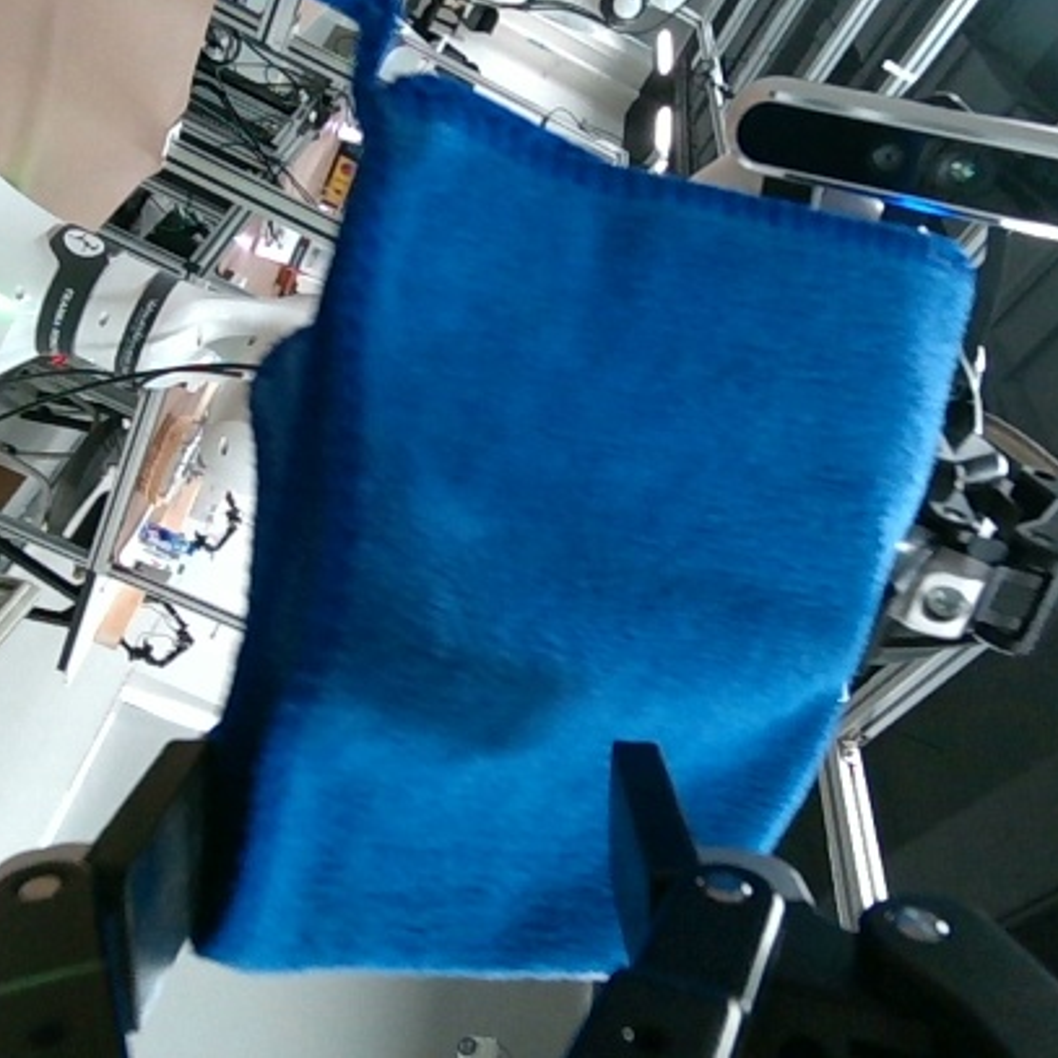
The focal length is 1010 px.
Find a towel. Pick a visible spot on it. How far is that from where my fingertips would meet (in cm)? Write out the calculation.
Where the fingertips would meet: at (412, 826), depth ≈ 16.4 cm
Towel: at (599, 513), depth ≈ 17.5 cm
Forward = object depth − fingertip depth = 17.5 − 16.4 = 1.1 cm
Right of the fingertips ≈ 3.2 cm
Down from the fingertips ≈ -5.0 cm
Straight-line distance = √(forward² + right² + down²) = √(1.1² + 3.2² + (-5.0)²) = 6.0 cm
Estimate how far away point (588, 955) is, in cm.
18.1
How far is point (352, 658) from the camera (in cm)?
16.3
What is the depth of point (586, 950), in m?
0.181
